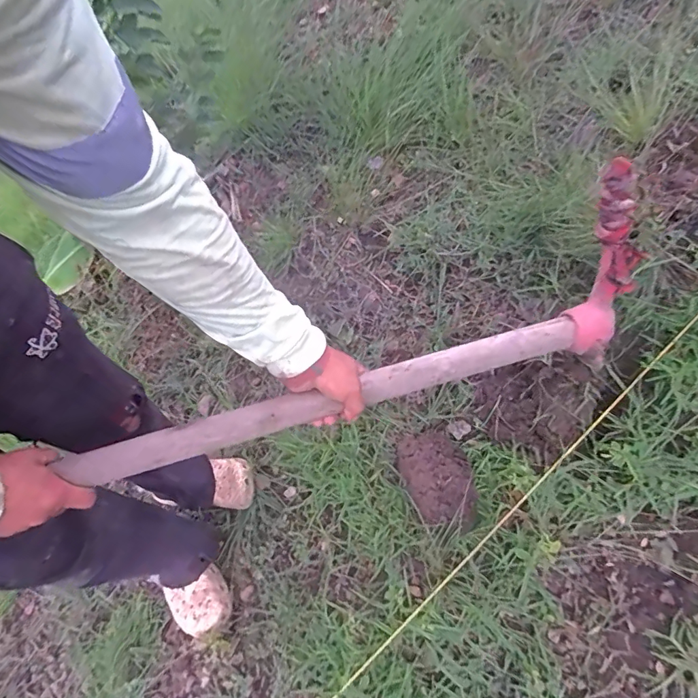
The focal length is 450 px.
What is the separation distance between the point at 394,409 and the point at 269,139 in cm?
91.4

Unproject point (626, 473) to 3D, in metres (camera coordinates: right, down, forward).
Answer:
(0.407, 0.182, 0.656)

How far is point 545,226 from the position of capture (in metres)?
0.777

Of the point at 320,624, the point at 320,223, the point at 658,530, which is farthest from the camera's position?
the point at 320,223

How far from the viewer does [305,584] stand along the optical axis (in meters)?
0.827

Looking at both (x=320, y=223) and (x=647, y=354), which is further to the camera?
(x=320, y=223)

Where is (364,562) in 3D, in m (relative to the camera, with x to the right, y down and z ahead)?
(0.028, 0.381, 0.795)

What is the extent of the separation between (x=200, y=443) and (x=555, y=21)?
3.879ft

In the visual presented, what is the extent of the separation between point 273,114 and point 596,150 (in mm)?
903

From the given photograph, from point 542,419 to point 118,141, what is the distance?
68.8 centimetres

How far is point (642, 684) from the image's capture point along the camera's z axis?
0.571 metres

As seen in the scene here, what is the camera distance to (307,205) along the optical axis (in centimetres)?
122.7

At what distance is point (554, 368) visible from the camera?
720mm

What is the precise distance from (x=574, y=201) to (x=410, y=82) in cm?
55.5

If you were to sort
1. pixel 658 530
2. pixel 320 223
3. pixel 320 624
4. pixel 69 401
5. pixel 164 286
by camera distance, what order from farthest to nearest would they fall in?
pixel 320 223
pixel 320 624
pixel 658 530
pixel 69 401
pixel 164 286

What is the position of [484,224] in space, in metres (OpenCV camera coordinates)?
(0.282, -0.258, 0.929)

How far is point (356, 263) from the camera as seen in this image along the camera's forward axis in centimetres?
109.3

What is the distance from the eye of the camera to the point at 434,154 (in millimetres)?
1065

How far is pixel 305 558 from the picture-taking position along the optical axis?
852 mm

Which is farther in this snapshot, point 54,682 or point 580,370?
point 54,682

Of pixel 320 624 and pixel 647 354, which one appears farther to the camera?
pixel 320 624

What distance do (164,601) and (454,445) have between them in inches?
27.04

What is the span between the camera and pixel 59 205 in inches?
12.25
